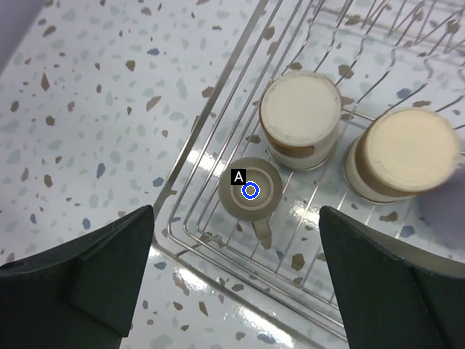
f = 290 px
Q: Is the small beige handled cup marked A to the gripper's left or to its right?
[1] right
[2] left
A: [1]
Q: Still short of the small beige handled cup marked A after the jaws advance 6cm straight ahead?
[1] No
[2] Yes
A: [2]
